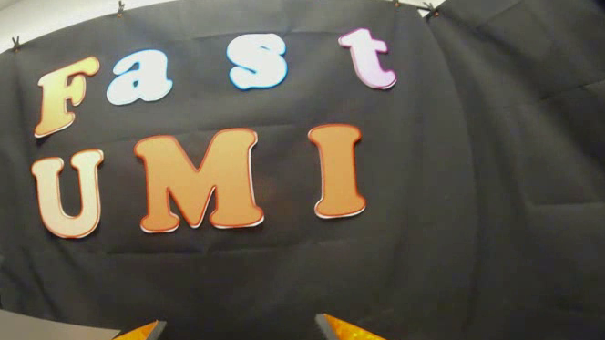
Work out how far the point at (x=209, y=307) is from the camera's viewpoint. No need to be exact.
Approximately 77 cm.
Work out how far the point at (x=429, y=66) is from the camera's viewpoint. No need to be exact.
Approximately 110 cm.
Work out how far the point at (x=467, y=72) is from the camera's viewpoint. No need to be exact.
Approximately 105 cm.
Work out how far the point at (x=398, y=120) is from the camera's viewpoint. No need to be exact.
Approximately 101 cm.
